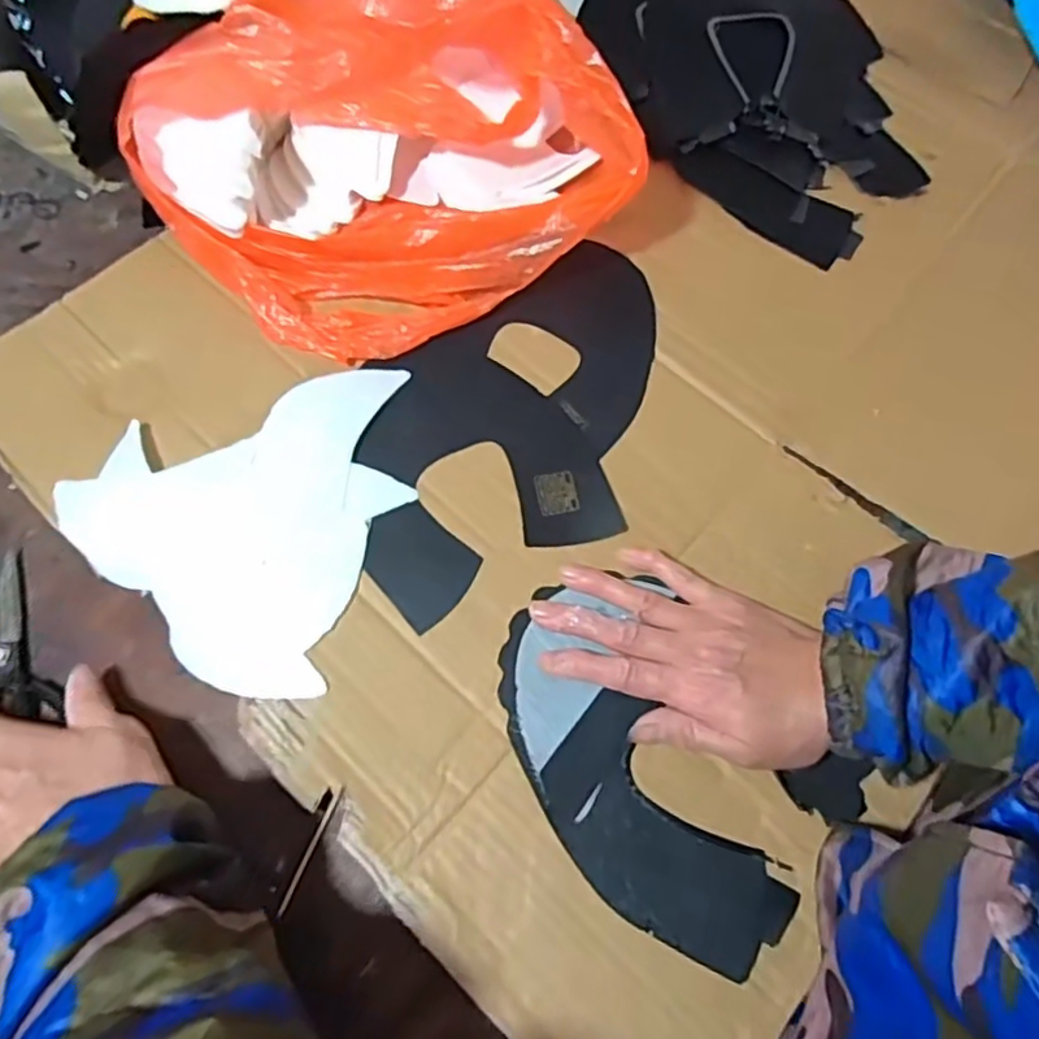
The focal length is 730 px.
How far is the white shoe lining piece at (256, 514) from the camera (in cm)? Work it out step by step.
Edges: (52, 494), (417, 494)
Actual span ≈ 23.1 cm
Span in the image = 417 − 52 = 365 px
Distance = focal length × actual span ÷ span in the image = 730 × 23.1 ÷ 365 = 46.2 cm
